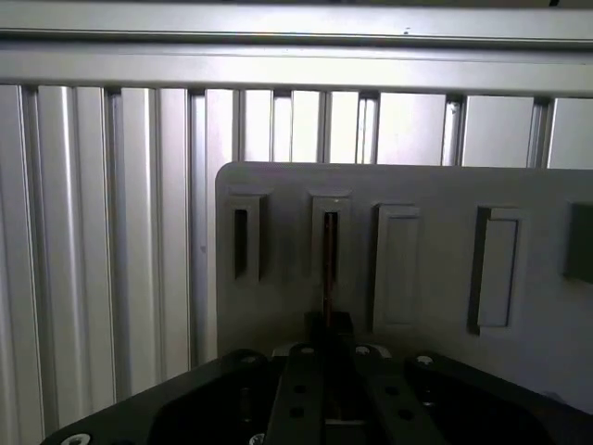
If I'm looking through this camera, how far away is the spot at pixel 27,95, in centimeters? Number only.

17.3

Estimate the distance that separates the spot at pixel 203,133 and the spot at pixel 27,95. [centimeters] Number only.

8.7

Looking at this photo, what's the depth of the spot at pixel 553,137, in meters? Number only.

0.165

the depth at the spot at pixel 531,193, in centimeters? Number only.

16.1

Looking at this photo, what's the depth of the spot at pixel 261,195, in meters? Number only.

0.157

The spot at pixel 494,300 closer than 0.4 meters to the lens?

Yes.

